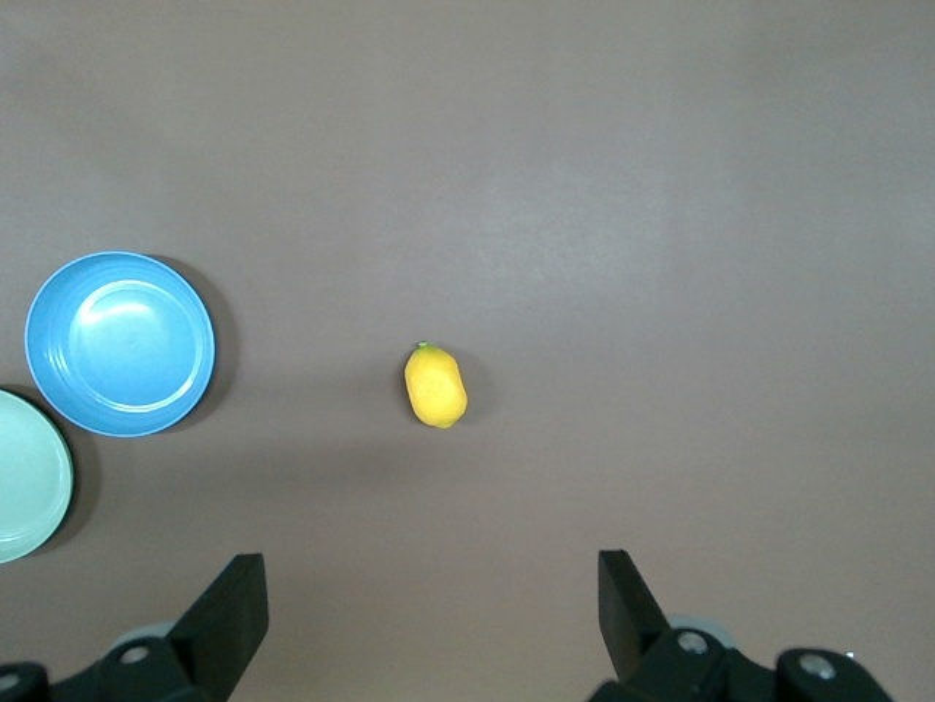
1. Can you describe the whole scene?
A yellow lemon sits near the middle of a plain grey-brown surface. To the left are a blue round dish and a pale mint-green one that is cut off by the edge of the photo. Two black gripper fingers reach in from the bottom.
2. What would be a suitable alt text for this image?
Overhead view of a lemon and two round dishes on a plain surface, with black gripper fingers at the bottom.
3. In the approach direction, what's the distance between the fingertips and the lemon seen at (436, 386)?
Roughly 40.4 cm ahead of the tips.
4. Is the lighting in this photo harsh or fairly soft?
The lighting is fairly soft, with gentle shadows and a mild glare on the surface.
